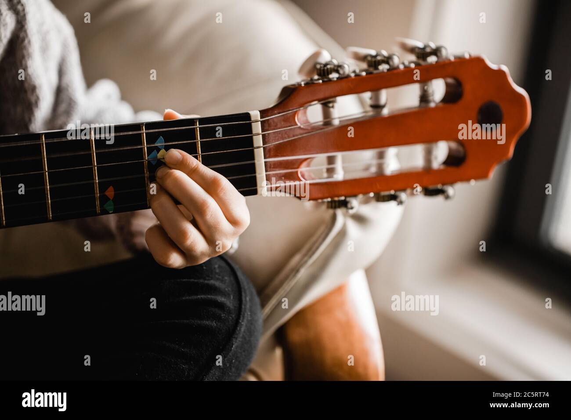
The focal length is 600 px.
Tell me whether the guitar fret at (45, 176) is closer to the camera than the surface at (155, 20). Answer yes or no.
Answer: Yes
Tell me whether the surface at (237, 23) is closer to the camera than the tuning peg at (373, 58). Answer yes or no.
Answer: No
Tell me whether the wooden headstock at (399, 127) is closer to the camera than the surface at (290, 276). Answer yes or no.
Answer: Yes
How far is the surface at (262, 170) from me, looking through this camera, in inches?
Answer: Approximately 15 in
